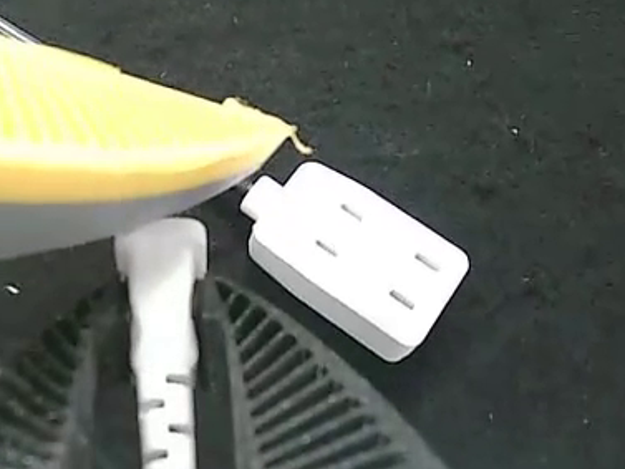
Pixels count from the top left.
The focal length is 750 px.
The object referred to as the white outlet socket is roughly two inches long.
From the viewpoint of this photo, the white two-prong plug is five inches away.
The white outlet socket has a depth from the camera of seven inches.
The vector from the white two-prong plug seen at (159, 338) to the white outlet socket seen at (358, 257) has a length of three inches.
